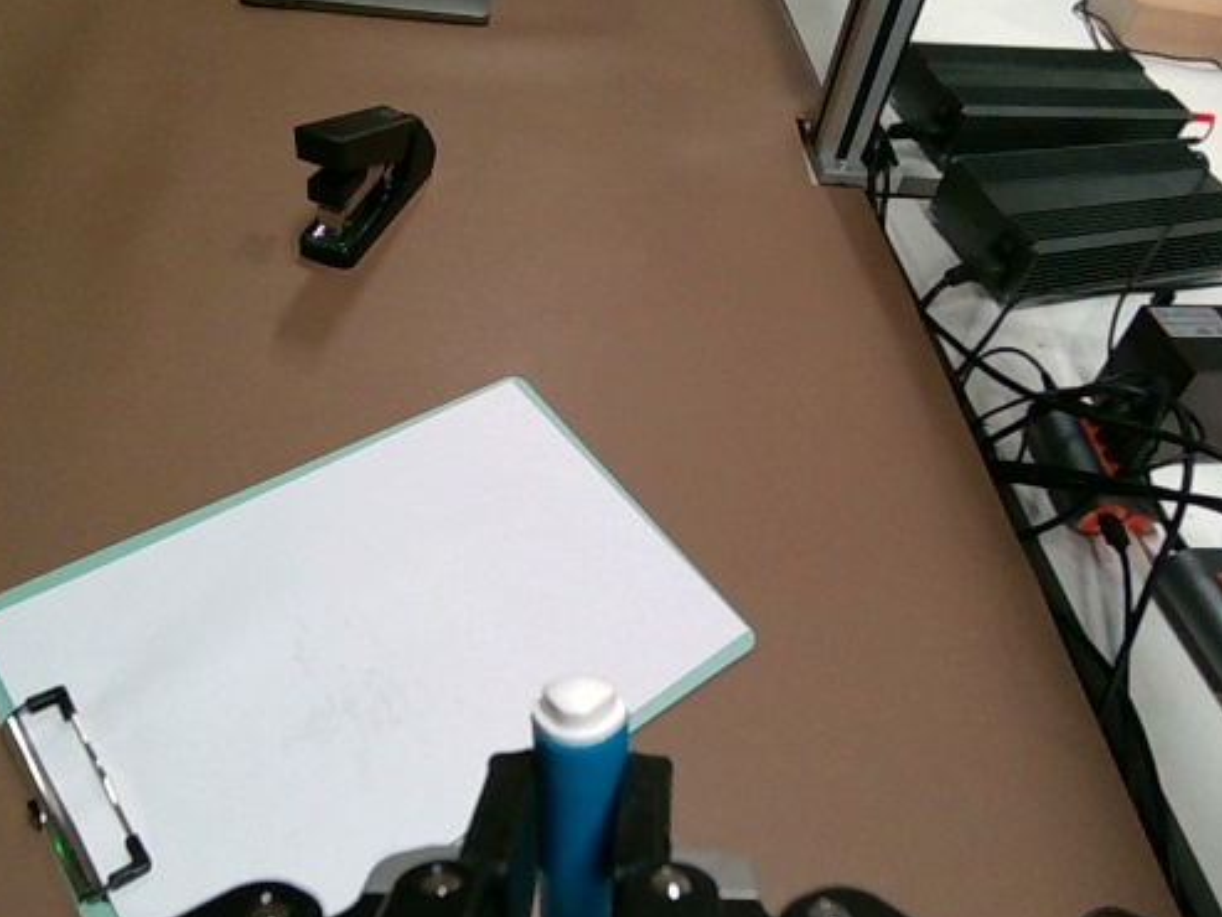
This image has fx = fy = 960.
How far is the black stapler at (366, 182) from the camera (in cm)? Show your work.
True size ≈ 8.3 cm
Edges: (363, 113), (370, 244)
Apparent size = √((370 − 363)² + (244 − 113)²) = 131 px
Depth = focal length × true size / apparent size = 960 × 8.3 / 131 = 60.8 cm
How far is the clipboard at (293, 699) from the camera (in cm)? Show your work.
True size ≈ 31.2 cm
Edges: (32, 811), (668, 540)
Apparent size = √((668 − 32)² + (811 − 540)²) = 691 px
Depth = focal length × true size / apparent size = 960 × 31.2 / 691 = 43.3 cm
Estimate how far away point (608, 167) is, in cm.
75.1
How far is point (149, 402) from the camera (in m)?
0.531
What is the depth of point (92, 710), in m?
0.414
